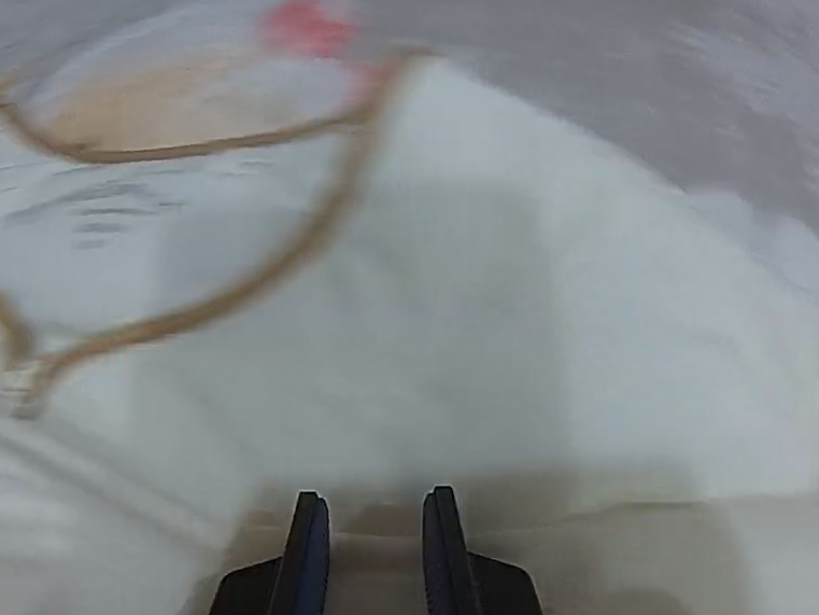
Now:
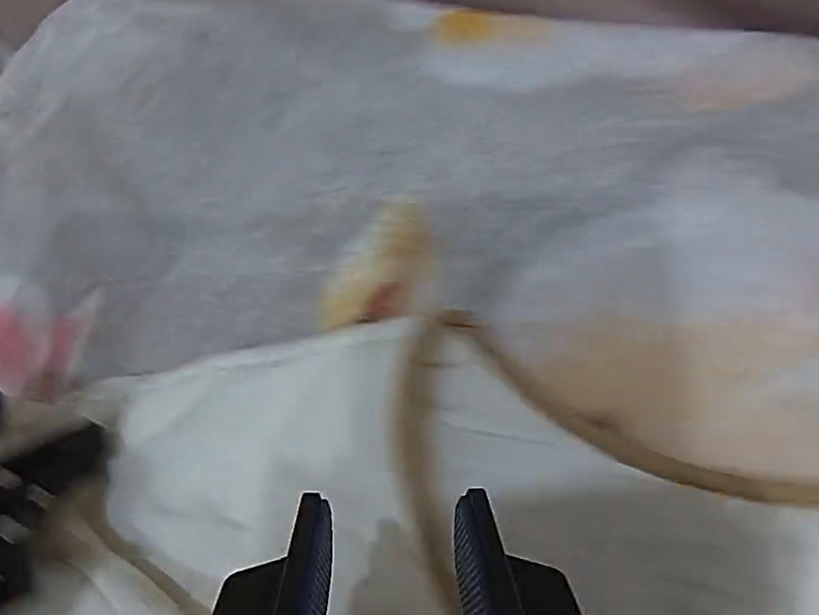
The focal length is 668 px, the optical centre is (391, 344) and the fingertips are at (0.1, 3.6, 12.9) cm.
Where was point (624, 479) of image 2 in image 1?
[82, 173]
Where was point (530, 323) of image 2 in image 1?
[49, 100]
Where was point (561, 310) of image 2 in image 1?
[70, 86]
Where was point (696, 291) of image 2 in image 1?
[164, 51]
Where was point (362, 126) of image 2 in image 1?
[0, 33]
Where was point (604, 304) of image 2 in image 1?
[99, 74]
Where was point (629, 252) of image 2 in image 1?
[126, 42]
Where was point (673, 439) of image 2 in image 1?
[124, 141]
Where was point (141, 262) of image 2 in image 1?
out of view
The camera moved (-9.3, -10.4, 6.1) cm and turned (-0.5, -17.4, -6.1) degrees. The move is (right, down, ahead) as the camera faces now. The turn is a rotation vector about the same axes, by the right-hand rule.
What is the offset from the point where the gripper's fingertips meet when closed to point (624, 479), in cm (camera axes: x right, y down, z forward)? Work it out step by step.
In image 1: (82, 173)
Lens distortion: too large to triangulate
Depth by eye ≈ 16.4 cm
Right of the camera ≈ 6.1 cm
Down from the camera ≈ 3.5 cm
Offset = (right, down, depth) − fingertips = (6.1, 3.5, 16.4) − (0.1, 3.6, 12.9) = (6.0, -0.1, 3.5) cm
If I closed now, would that point be between the fingertips? no
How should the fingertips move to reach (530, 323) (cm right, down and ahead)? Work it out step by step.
In image 1: (49, 100)
Lens distortion: too large to triangulate
Depth by eye ≈ 19.9 cm
Right of the camera = (x − centre x) × depth ÷ focal length = (530 − 391) × 19.9 ÷ 668 = 4.1 cm
Down from the camera = (y − centre y) × depth ÷ focal length = (323 − 344) × 19.9 ÷ 668 = -0.6 cm
Offset = (right, down, depth) − fingertips = (4.1, -0.6, 19.9) − (0.1, 3.6, 12.9) = (4.0, -4.2, 7.0) cm
If I closed now, would that point be between the fingertips? no
